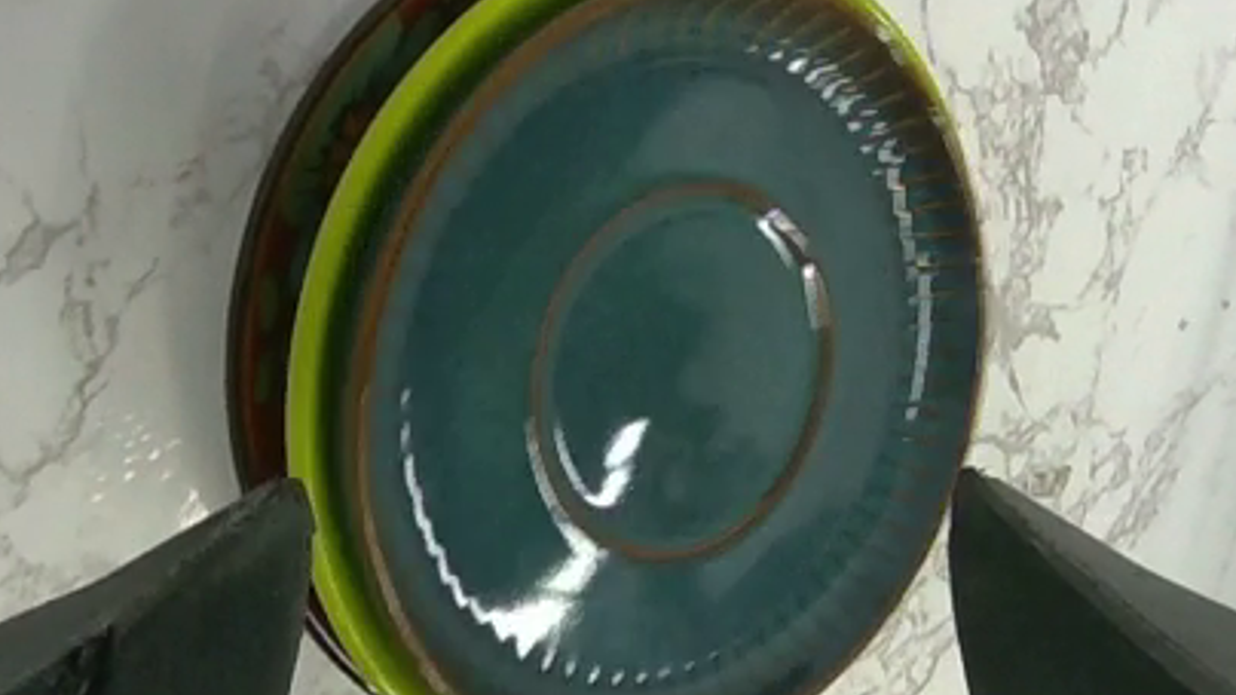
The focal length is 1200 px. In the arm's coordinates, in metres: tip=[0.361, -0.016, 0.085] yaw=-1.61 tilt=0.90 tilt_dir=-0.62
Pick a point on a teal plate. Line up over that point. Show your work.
Teal plate: pixel (665, 362)
Spot straight below the gripper: (457, 439)
Gap right in the picture ≈ 0.044 m
Gap up in the picture ≈ 0.007 m
Picture right, in the arm's axes = (cos(yaw), sin(yaw)) = (cos(-1.61), sin(-1.61)) = (-0.039, -0.999)
Picture up, in the arm's axes = (-sin(yaw), cos(yaw)) = (0.999, -0.039)
Move = gap right × picture right + gap up × picture up = 0.044 × (-0.039, -0.999) + 0.007 × (0.999, -0.039) = (0.005, -0.044) m
Target = tip + move = (0.361, -0.016) + (0.005, -0.044) = (0.366, -0.060) m
Distance to move = √(0.005² + (-0.044)²) = 0.044 m
Lined up already (within 0.02 m)? 0.044 ≥ 0.02, so no
